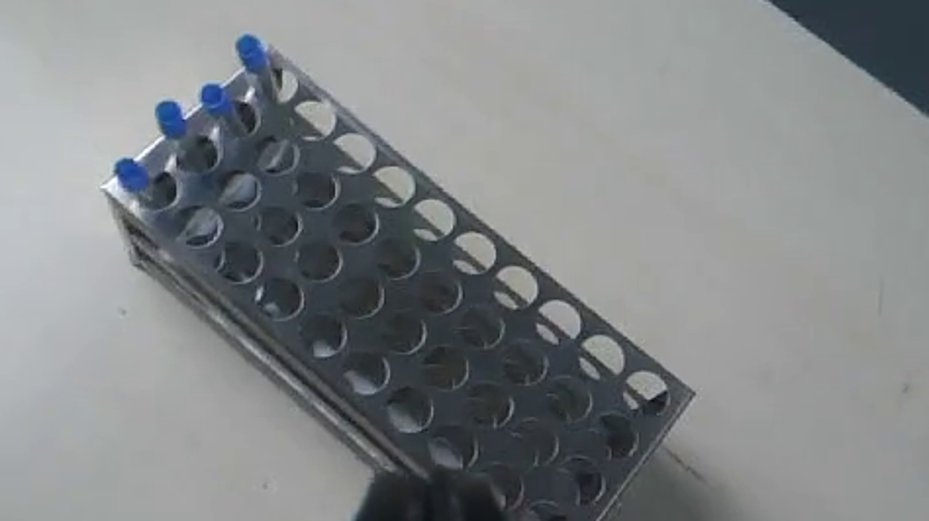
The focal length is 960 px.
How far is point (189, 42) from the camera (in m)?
0.580
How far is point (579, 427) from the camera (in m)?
0.432
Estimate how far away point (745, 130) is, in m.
0.617
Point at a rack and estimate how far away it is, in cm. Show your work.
Pixel: (400, 304)
Endpoints: (155, 119), (620, 500)
Apparent span = sqrt((620 - 155)**2 + (500 - 119)**2) = 601 px
Actual span ~ 26.3 cm
Distance from the camera = focal length * actual span / apparent span = 960 * 26.3 / 601 = 42.0 cm
